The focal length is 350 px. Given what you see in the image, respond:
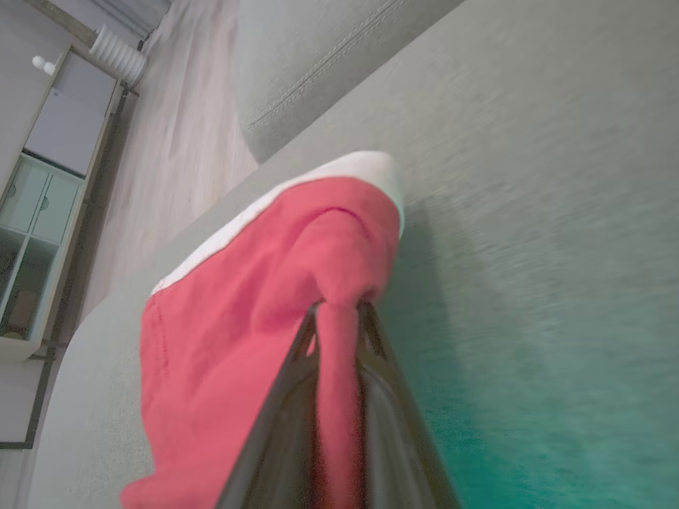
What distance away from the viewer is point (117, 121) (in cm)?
281.6

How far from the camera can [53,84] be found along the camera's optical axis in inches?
84.51

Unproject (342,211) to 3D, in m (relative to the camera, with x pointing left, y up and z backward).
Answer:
(-0.001, 0.015, -0.121)

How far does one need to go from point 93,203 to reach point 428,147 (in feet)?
9.377

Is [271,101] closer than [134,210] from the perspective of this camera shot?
Yes

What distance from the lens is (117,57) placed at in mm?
2689

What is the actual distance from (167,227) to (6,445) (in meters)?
1.444

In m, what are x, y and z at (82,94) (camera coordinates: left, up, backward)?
(1.680, 1.049, -2.291)

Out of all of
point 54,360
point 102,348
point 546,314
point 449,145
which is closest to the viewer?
point 546,314

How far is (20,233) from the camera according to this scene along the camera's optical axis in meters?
1.722

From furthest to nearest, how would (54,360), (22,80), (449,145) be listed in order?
(22,80)
(54,360)
(449,145)

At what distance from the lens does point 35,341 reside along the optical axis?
5.225ft

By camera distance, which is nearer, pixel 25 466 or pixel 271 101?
pixel 271 101

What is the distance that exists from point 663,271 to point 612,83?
0.245ft

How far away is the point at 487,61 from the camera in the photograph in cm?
17.4

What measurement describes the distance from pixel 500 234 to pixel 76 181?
252.9 cm

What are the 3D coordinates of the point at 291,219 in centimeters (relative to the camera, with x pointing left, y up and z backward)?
(1.8, 1.3, -13.6)

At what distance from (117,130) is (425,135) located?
3258 millimetres

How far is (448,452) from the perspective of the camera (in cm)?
11.6

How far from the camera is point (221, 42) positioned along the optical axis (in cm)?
177.2

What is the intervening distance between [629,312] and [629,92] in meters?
0.080

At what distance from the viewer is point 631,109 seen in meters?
0.122
